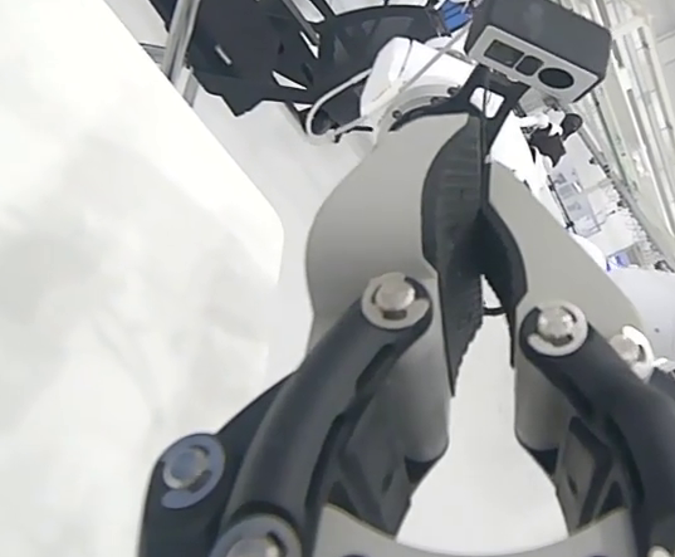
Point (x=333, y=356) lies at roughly 8.7 centimetres from the camera.
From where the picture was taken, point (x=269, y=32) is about 139.3 centimetres away.
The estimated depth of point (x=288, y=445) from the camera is 7.9 centimetres.
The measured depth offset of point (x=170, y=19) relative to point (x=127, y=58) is 51.3 centimetres.
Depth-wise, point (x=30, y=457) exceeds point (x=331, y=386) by 27.7 centimetres.
